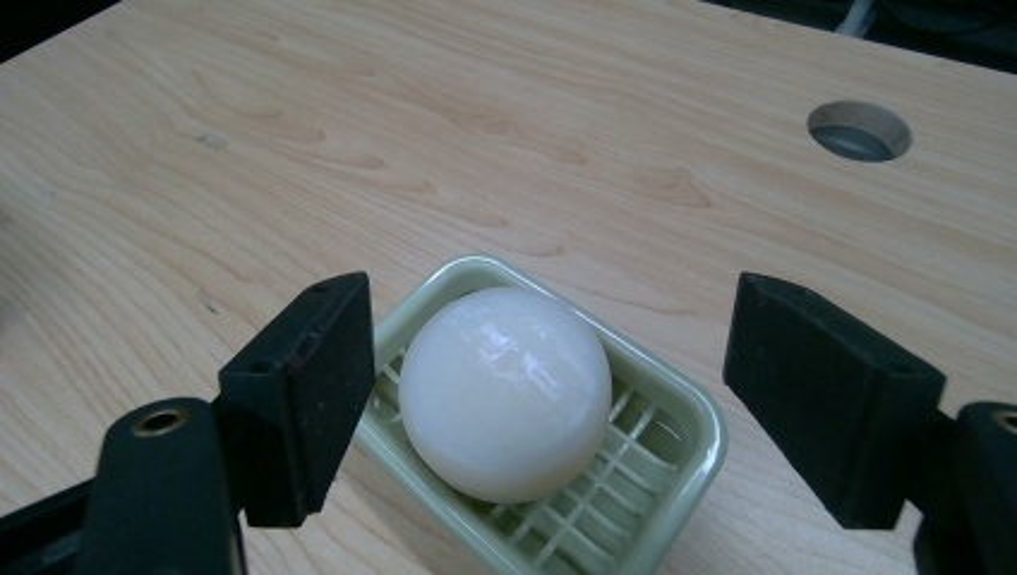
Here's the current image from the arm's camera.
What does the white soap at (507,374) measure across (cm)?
~6.5 cm
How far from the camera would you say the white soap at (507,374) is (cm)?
~15.2 cm
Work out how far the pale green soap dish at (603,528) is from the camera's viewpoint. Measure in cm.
~16.1 cm
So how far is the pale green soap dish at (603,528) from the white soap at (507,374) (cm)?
~5.9 cm
